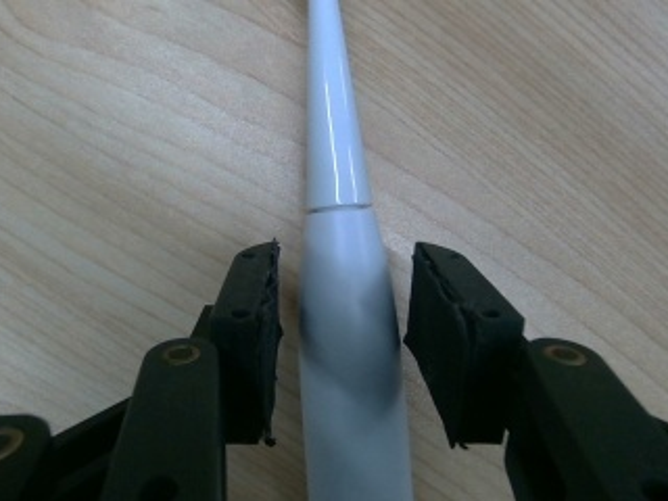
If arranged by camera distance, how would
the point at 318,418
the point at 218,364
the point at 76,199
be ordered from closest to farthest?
the point at 218,364, the point at 318,418, the point at 76,199

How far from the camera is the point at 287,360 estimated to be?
0.110 m

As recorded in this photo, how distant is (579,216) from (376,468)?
89 mm

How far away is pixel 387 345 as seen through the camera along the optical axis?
92 mm

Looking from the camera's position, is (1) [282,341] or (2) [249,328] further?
(1) [282,341]

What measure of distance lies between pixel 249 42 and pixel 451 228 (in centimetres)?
7.3

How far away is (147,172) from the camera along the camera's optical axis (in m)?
0.115

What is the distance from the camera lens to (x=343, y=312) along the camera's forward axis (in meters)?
0.089

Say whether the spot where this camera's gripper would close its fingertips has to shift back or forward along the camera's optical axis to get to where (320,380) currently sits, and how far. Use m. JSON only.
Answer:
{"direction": "back", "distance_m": 0.022}

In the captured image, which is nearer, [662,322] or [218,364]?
[218,364]

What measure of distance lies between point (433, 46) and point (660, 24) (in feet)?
0.216

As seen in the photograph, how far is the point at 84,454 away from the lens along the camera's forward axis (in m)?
0.060

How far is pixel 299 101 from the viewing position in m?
0.120

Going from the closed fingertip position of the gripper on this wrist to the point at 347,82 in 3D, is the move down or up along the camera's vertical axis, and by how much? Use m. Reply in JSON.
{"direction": "up", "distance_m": 0.045}

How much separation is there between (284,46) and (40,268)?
86 mm

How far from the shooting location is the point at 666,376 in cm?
13.3

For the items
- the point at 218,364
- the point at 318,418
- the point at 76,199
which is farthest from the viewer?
the point at 76,199

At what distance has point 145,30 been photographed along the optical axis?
0.376 ft

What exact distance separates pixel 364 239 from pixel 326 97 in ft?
0.100

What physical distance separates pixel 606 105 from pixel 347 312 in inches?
3.90

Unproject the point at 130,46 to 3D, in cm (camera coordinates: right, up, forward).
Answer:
(-5.3, 5.3, 11.4)

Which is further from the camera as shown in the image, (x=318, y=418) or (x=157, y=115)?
(x=157, y=115)

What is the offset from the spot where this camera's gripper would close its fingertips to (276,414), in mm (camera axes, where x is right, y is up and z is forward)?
(-18, -37, 6)

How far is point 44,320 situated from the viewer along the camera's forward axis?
0.112 m

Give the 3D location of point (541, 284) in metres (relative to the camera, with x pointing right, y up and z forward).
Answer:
(0.057, -0.009, 0.128)

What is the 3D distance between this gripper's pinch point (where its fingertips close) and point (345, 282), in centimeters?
2.3

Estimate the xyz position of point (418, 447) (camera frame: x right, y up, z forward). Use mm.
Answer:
(23, -53, 124)
